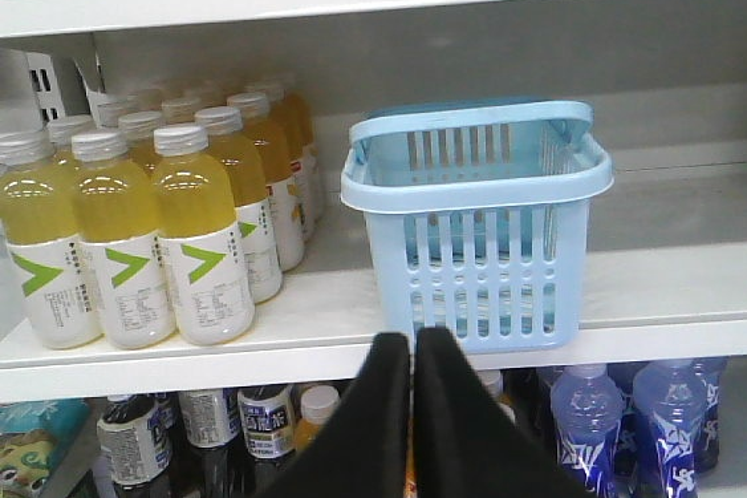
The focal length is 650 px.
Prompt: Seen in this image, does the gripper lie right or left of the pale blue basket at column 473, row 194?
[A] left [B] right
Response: A

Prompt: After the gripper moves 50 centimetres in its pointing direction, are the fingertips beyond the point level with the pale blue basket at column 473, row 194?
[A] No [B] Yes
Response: B

